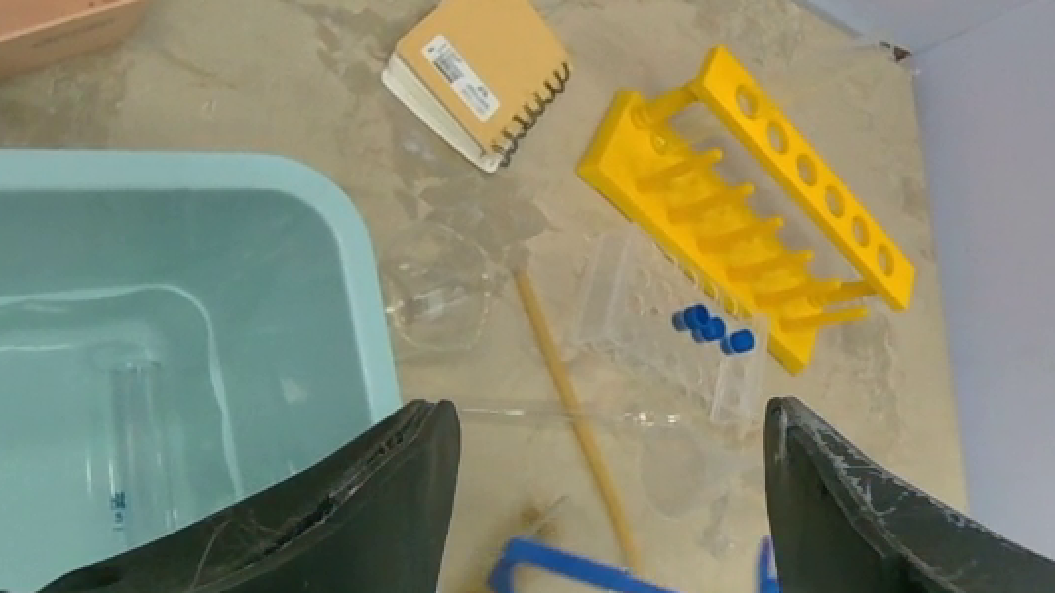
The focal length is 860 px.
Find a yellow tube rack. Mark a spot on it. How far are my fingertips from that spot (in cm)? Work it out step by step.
Where the fingertips would meet: at (608, 418), depth ≈ 14.8 cm
Yellow tube rack: at (649, 171), depth ≈ 56.2 cm
Forward = object depth - fingertip depth = 56.2 - 14.8 = 41.4 cm
Right of the fingertips ≈ 0.5 cm
Down from the fingertips ≈ -9.2 cm
Total distance = sqrt(forward^2 + right^2 + down^2) = sqrt(41.4^2 + 0.5^2 + (-9.2)^2) = 42.4 cm
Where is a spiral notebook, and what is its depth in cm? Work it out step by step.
Location: (480, 62)
Edges: (430, 14), (541, 113)
Apparent size = sqrt((541 - 430)^2 + (113 - 14)^2) = 149 px
Actual size ≈ 8.3 cm
Depth = focal length * actual size / apparent size = 860 * 8.3 / 149 = 47.9 cm
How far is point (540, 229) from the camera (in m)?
0.504
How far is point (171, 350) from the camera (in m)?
0.334
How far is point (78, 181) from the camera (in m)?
0.213
